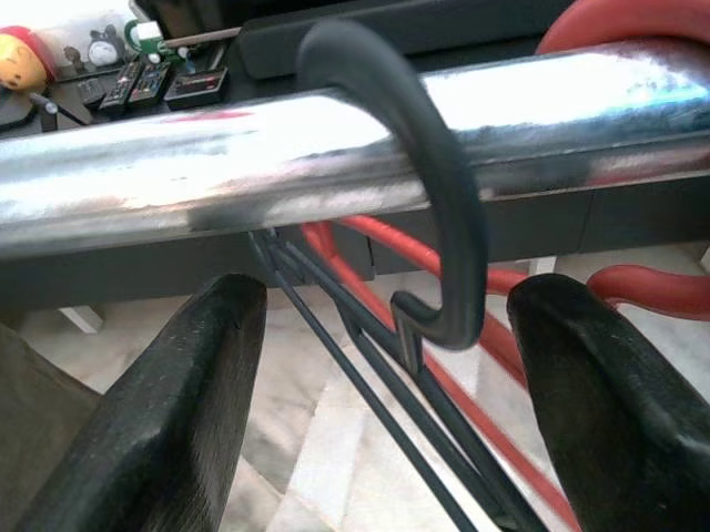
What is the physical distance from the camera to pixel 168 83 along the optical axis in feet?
2.736

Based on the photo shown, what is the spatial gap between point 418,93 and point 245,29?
0.785 m

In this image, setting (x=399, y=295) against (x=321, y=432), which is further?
(x=321, y=432)

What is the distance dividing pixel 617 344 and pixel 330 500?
873 mm

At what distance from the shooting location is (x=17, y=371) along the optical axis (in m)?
0.455

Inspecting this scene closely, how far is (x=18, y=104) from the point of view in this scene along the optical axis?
87.4 cm

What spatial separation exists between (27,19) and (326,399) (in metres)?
1.021

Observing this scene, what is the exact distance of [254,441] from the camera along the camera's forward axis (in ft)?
3.051

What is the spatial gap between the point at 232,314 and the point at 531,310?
0.055 metres

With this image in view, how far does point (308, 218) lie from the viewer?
70 mm

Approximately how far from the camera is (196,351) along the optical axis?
66 millimetres

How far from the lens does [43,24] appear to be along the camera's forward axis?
3.048ft

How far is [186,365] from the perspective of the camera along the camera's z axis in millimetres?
63

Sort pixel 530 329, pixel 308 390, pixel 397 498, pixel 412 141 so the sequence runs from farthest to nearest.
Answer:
pixel 308 390 > pixel 397 498 > pixel 530 329 > pixel 412 141

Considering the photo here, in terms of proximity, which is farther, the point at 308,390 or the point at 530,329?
the point at 308,390

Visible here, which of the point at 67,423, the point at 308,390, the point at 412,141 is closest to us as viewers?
the point at 412,141

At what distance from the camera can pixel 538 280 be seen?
92mm

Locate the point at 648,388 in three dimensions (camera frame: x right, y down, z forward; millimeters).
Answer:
(39, 17, 60)

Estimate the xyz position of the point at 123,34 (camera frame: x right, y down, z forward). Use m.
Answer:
(-0.498, -0.486, 0.929)

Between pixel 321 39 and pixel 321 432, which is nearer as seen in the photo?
pixel 321 39

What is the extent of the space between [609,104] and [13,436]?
21.54 inches

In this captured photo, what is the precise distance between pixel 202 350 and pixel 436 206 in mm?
40

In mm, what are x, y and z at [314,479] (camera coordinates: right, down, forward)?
(-88, 415, 855)
